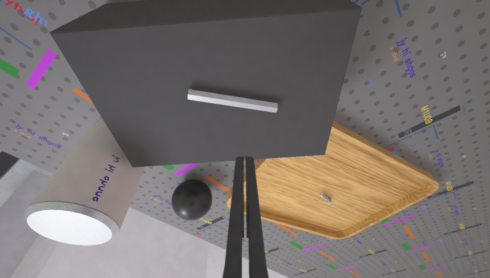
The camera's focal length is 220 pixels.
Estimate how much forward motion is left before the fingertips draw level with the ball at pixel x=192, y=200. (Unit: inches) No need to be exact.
3 inches
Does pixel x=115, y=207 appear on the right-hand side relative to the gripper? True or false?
False
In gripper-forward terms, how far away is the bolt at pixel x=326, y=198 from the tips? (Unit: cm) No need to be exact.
11 centimeters
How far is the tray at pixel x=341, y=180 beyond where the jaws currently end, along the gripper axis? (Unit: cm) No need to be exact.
12 centimeters
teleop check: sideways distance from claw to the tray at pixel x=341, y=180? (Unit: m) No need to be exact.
0.15 meters to the right
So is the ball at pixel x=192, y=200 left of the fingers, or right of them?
Left
